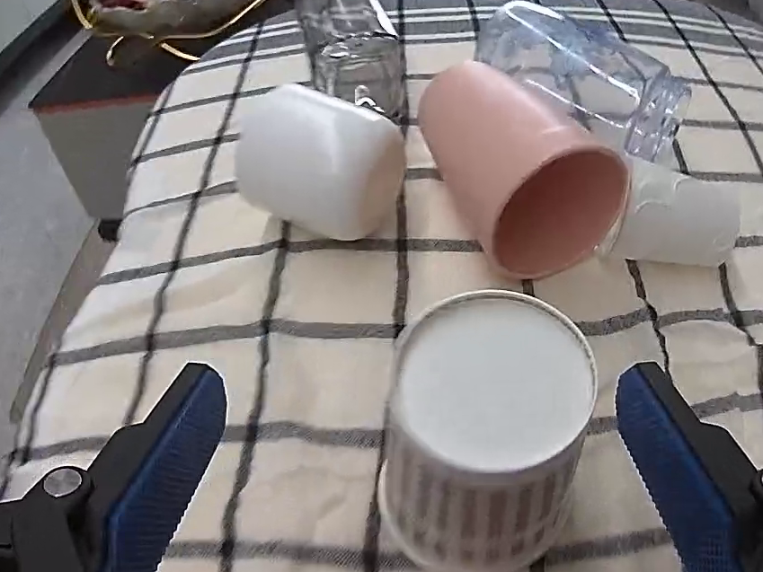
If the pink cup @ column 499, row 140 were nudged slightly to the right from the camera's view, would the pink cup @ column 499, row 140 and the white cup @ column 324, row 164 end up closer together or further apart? Further apart.
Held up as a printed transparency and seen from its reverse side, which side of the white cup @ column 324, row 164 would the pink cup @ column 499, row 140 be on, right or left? Left.
